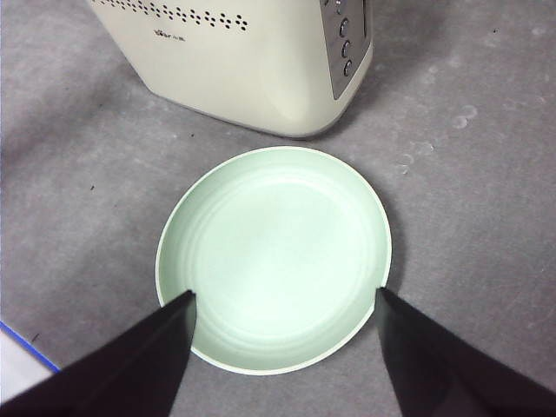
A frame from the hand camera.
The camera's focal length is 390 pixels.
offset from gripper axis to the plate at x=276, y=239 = 8mm left, 84mm down
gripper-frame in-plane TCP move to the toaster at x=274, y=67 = 8mm left, 63mm up
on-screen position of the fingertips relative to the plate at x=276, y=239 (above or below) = below
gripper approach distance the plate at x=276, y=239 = 217mm
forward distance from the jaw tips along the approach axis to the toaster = 222mm
